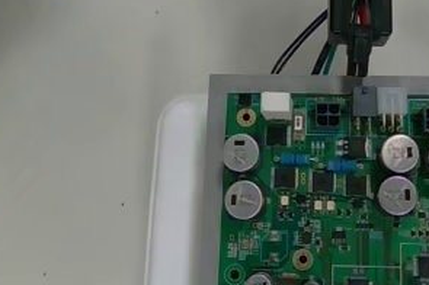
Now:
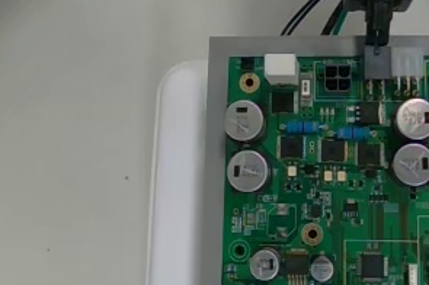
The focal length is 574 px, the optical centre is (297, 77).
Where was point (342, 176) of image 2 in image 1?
[331, 205]
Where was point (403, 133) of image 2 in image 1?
[388, 166]
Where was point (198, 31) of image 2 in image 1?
[193, 65]
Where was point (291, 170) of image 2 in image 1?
[284, 200]
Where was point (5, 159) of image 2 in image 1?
[3, 184]
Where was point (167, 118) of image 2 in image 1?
[167, 148]
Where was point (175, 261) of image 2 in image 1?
[171, 284]
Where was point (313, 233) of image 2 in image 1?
[303, 258]
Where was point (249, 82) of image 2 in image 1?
[246, 116]
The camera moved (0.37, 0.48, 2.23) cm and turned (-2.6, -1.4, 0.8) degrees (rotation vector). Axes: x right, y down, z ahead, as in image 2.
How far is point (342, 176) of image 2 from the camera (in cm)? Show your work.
In image 1: (331, 205)
Lens distortion: small
Corrected for the turn = (331, 205) rotated by (2.6, 1.4, -0.8) degrees = (346, 178)
Disparity in x = 346 - 342 = 4 px, too small to triangulate
Depth: about 25.5 cm
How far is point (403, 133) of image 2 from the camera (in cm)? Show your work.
In image 1: (388, 166)
Lens distortion: small
Corrected for the turn = (388, 166) rotated by (2.6, 1.4, -0.8) degrees = (403, 138)
Disparity in y = 138 - 133 = 5 px, too small to triangulate
Depth: about 24.3 cm
